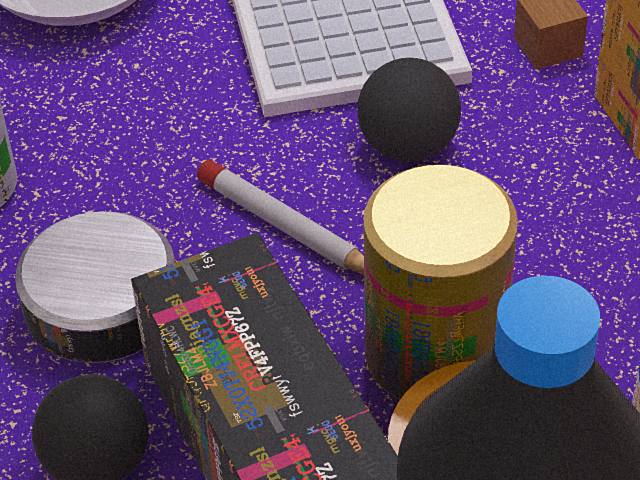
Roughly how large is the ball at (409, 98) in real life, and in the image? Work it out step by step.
Actual span ≈ 5.9 cm
Endpoints: (409, 58), (409, 161)
Span in the image = 161 − 58 = 103 px
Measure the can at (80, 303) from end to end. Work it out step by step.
Actual span ≈ 8.7 cm
Endpoints: (61, 357), (114, 212)
Span in the image = √((114 − 61)² + (357 − 212)²) = 154 px
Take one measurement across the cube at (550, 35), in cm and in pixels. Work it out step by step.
Actual span ≈ 4.6 cm
Endpoints: (514, 35), (585, 35)
Span in the image = 585 − 514 = 71 px
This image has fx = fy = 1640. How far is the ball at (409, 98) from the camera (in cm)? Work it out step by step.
Distance from the camera = focal length × actual span ÷ span in the image = 1640 × 5.9 ÷ 103 = 93.9 cm
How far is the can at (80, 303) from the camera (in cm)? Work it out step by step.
Distance from the camera = focal length × actual span ÷ span in the image = 1640 × 8.7 ÷ 154 = 92.6 cm
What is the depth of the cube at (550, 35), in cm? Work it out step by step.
Distance from the camera = focal length × actual span ÷ span in the image = 1640 × 4.6 ÷ 71 = 106.3 cm
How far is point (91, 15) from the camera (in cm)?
102.4
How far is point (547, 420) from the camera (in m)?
0.489
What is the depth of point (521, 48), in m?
1.031
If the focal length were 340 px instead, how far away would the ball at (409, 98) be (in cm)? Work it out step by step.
Distance from the camera = focal length × actual span ÷ span in the image = 340 × 5.9 ÷ 103 = 19.5 cm
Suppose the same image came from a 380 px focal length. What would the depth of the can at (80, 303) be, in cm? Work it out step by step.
Distance from the camera = focal length × actual span ÷ span in the image = 380 × 8.7 ÷ 154 = 21.5 cm
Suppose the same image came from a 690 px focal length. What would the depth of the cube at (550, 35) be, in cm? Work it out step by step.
Distance from the camera = focal length × actual span ÷ span in the image = 690 × 4.6 ÷ 71 = 44.7 cm
